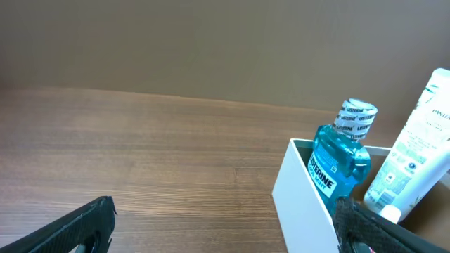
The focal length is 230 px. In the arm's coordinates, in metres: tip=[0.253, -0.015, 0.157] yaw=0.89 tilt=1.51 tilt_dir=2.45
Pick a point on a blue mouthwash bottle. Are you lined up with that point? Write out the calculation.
Blue mouthwash bottle: at (339, 164)
Going straight down, the gripper lands: below the picture
Gap right in the picture ≈ 0.127 m
Gap up in the picture ≈ 0.117 m
Picture right, in the arm's axes = (cos(yaw), sin(yaw)) = (cos(0.89), sin(0.89)) = (0.629, 0.777)
Picture up, in the arm's axes = (-sin(yaw), cos(yaw)) = (-0.777, 0.629)
Move = gap right · picture right + gap up · picture up = 0.127 · (0.629, 0.777) + 0.117 · (-0.777, 0.629) = (-0.011, 0.172) m
New position = tip + move = (0.253, -0.015) + (-0.011, 0.172) = (0.242, 0.157) m
Length of the move = √((-0.011)² + 0.172²) = 0.172 m
Lined up (within 0.02 m)? 0.172 ≥ 0.02, so no
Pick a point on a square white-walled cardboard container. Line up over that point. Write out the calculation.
Square white-walled cardboard container: at (304, 215)
Going straight down, the gripper lands: below the picture
Gap right in the picture ≈ 0.098 m
Gap up in the picture ≈ 0.092 m
Picture right, in the arm's axes = (cos(yaw), sin(yaw)) = (cos(0.89), sin(0.89)) = (0.629, 0.777)
Picture up, in the arm's axes = (-sin(yaw), cos(yaw)) = (-0.777, 0.629)
Move = gap right · picture right + gap up · picture up = 0.098 · (0.629, 0.777) + 0.092 · (-0.777, 0.629) = (-0.010, 0.134) m
New position = tip + move = (0.253, -0.015) + (-0.010, 0.134) = (0.243, 0.119) m
Length of the move = √((-0.010)² + 0.134²) = 0.134 m
Lined up to begin with (within 0.02 m)? 0.134 ≥ 0.02, so no
